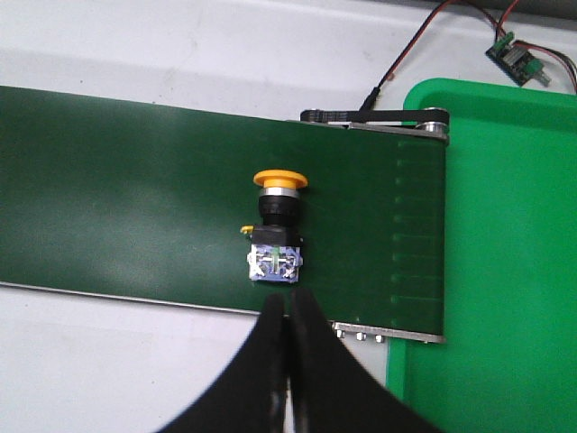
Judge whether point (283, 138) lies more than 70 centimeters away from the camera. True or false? false
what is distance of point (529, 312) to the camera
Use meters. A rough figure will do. about 0.37 meters
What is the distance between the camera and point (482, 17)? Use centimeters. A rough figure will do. about 45 centimeters
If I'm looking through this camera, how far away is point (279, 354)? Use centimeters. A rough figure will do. about 9 centimeters
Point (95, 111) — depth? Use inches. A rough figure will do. about 13 inches
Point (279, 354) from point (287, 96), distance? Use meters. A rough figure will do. about 0.36 meters
